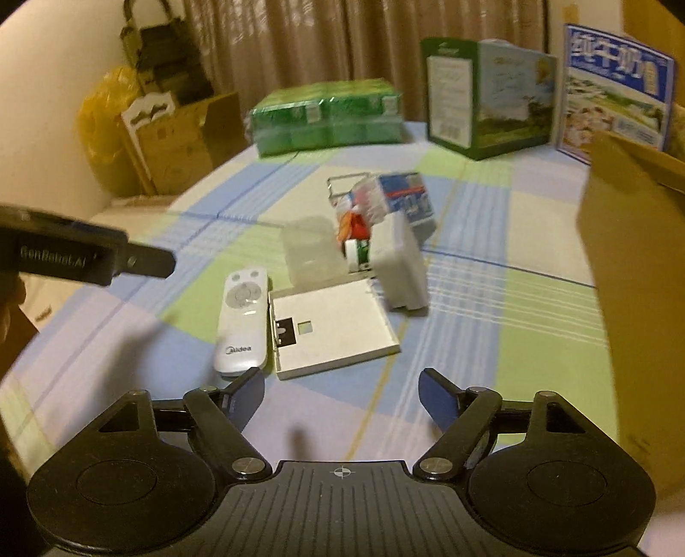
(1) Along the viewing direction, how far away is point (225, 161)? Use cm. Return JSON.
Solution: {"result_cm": 114.2}
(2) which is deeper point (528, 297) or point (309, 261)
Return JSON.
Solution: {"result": "point (309, 261)"}
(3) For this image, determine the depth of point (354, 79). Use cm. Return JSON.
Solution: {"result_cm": 123.5}
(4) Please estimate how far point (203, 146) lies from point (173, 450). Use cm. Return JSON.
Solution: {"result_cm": 122.8}
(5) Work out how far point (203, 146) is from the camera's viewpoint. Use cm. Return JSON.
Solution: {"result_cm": 101.9}
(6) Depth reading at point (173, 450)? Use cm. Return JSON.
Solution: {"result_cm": 5.6}
